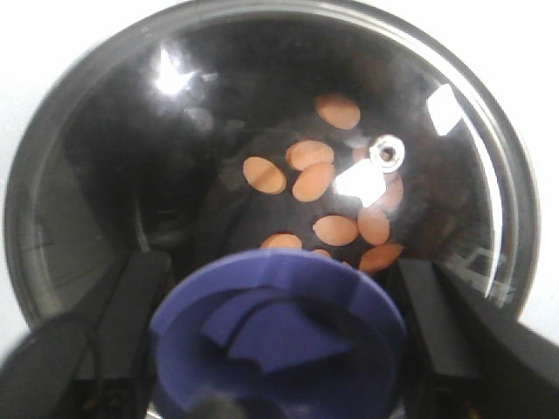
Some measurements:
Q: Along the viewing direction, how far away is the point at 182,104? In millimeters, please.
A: Its depth is about 213 mm.
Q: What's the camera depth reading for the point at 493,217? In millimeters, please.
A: Around 221 mm.
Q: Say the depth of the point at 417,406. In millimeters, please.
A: 85 mm from the camera.
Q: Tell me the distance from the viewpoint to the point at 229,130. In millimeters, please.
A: Roughly 225 mm from the viewpoint.
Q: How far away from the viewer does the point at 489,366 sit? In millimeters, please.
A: That's 79 mm.
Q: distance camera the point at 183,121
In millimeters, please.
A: That's 220 mm.
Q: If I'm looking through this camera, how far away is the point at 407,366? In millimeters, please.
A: It's about 92 mm away.
